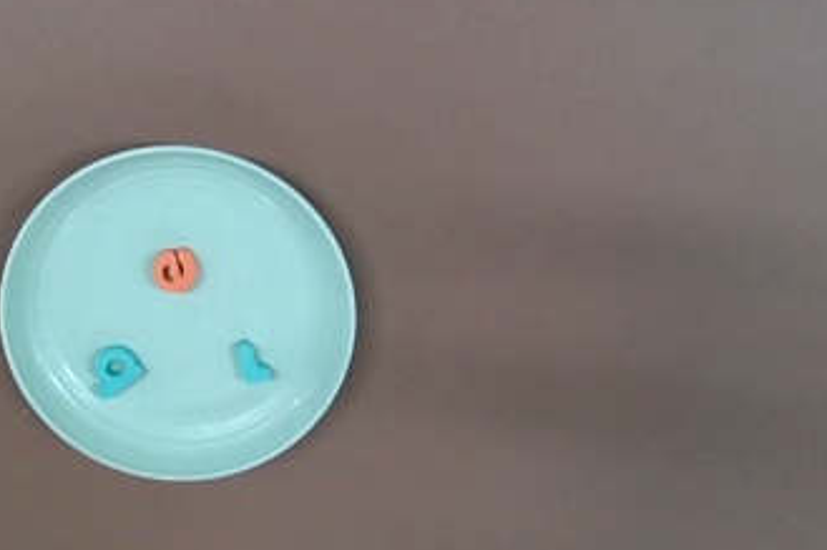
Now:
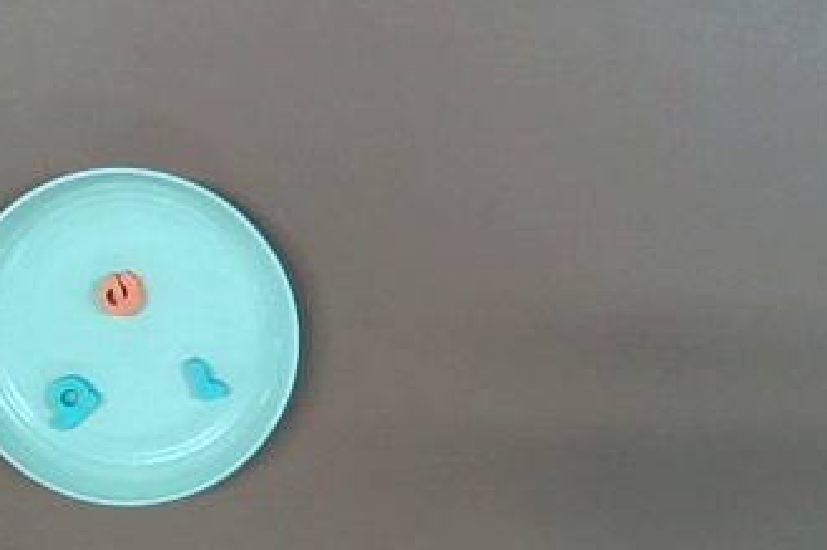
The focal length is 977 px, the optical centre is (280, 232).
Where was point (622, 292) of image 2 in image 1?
[685, 316]
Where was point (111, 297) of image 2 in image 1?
[167, 273]
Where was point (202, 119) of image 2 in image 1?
[278, 99]
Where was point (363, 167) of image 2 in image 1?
[439, 165]
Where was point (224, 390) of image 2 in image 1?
[272, 374]
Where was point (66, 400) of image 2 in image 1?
[111, 370]
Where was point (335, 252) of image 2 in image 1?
[400, 248]
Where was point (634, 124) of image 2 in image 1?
[724, 149]
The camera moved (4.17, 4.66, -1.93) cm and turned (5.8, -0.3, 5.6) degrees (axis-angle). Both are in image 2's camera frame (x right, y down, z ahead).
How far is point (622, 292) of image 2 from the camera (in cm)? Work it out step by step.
Same point in image 1: (685, 316)
Lens distortion: small
With the camera's turn undone = (685, 316) rotated by (-5.8, 0.3, -5.6) degrees = (707, 376)
Parallax in x = 707 − 622 = 85 px
Pixels from centre = 707 − 280 = 427 px
Depth = (focal length × move right − pixels from centre × move ahead) / parallax = (977 × 4.17 − 427 × (-1.93)) / 85 = (4074.09 − (-824.11)) / 85 = 4898.2 / 85 = 57.6 cm
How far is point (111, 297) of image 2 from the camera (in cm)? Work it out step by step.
Same point in image 1: (167, 273)
Lens distortion: small
With the camera's turn undone = (167, 273) rotated by (-5.8, 0.3, -5.6) degrees = (181, 383)
Parallax in y = 383 − 297 = 86 px
Pixels from centre = 383 − 232 = 151 px
Depth = (focal length × move down − pixels from centre × move ahead) / parallax = (977 × 4.66 − 151 × (-1.93)) / 86 = (4552.82 − (-291.43)) / 86 = 4844.25 / 86 = 56.3 cm
